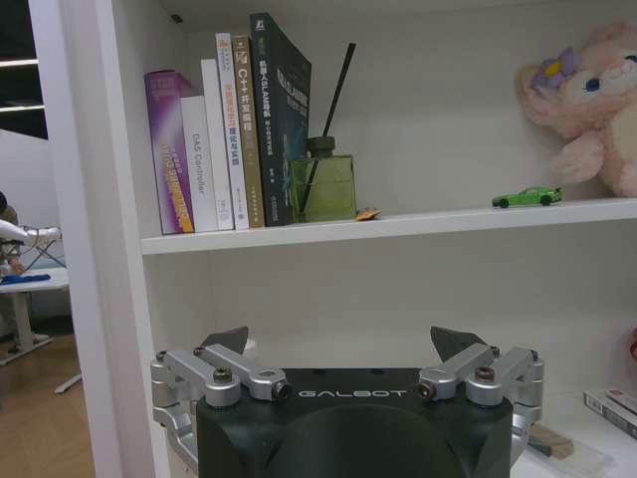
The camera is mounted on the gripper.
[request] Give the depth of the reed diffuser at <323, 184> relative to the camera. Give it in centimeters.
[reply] 54.6 centimeters
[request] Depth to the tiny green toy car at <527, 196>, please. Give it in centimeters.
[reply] 49.6 centimeters
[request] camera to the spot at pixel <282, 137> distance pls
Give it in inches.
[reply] 19.8 inches
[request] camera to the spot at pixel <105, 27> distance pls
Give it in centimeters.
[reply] 42.1 centimeters
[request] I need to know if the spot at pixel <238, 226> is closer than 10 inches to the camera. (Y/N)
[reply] N
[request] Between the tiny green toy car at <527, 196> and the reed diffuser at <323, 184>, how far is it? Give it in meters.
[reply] 0.264 meters
